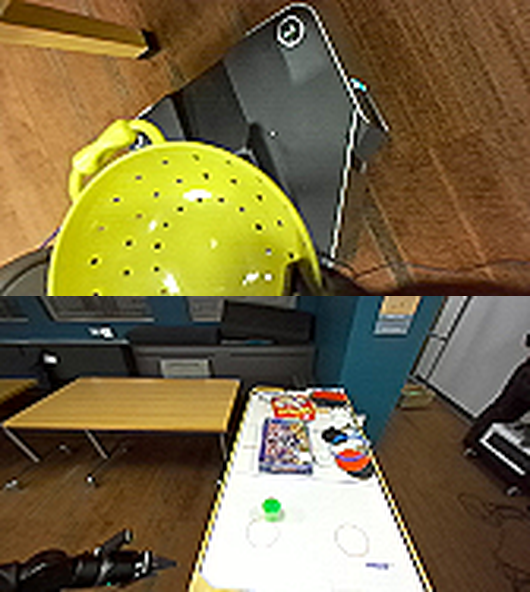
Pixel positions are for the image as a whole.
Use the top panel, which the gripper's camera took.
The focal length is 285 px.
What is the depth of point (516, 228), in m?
0.684
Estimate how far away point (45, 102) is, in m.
1.467
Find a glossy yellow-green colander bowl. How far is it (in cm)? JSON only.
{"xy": [175, 231], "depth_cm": 15.7}
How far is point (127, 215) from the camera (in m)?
0.149
